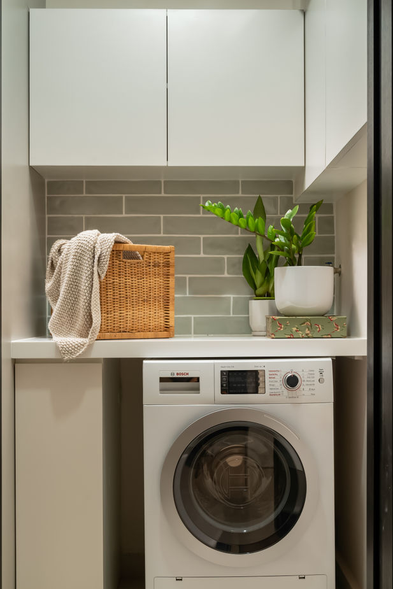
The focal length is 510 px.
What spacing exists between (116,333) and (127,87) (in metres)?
0.97

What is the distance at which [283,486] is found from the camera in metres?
1.63

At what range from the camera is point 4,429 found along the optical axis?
1.61 meters

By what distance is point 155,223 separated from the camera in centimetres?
233

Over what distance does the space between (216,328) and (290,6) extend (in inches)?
58.4

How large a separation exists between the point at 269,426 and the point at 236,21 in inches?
60.9

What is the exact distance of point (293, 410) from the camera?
1.66 metres

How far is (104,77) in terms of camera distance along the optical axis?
2.03 meters

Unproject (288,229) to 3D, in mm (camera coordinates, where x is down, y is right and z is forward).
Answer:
(-236, 335, 1886)

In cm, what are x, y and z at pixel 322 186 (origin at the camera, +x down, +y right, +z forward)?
(-42, 49, 202)

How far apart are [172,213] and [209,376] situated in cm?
93

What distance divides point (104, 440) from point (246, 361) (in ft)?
1.85

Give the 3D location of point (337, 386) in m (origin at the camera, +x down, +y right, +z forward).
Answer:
(0.40, 0.61, 2.20)

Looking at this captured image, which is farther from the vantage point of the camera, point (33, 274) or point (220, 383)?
point (33, 274)

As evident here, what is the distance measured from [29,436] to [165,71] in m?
1.46

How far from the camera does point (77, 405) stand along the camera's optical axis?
5.63ft

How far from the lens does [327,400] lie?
167 cm

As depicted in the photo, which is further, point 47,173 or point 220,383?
point 47,173

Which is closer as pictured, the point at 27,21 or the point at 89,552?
the point at 89,552

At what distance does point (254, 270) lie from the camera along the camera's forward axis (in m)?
2.23

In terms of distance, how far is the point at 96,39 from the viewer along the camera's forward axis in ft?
6.68
